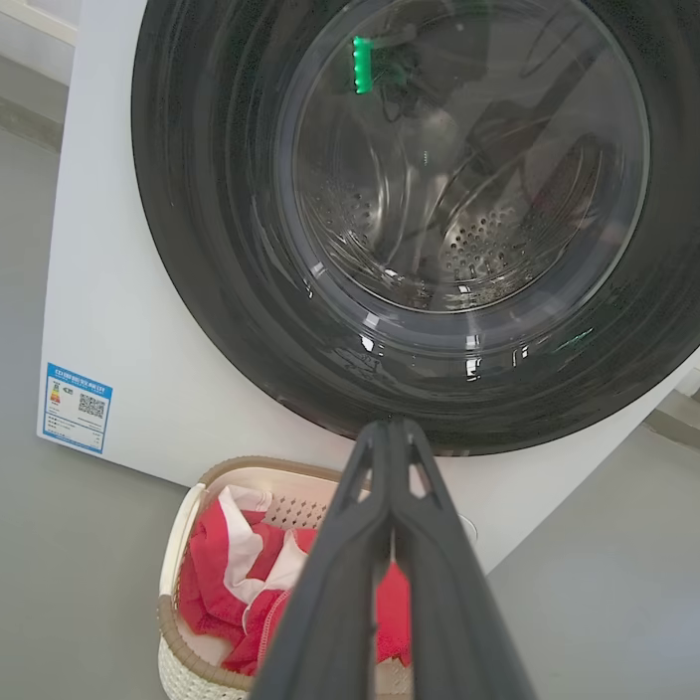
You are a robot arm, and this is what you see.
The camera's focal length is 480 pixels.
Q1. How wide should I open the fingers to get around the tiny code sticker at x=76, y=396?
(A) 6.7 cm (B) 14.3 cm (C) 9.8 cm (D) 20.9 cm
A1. A

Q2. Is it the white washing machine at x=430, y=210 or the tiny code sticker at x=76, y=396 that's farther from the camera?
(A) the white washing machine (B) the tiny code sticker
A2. B

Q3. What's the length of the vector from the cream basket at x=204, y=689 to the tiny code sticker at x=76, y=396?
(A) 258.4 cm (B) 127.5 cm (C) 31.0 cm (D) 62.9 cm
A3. C

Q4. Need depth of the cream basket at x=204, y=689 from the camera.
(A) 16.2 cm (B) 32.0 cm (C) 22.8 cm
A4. B

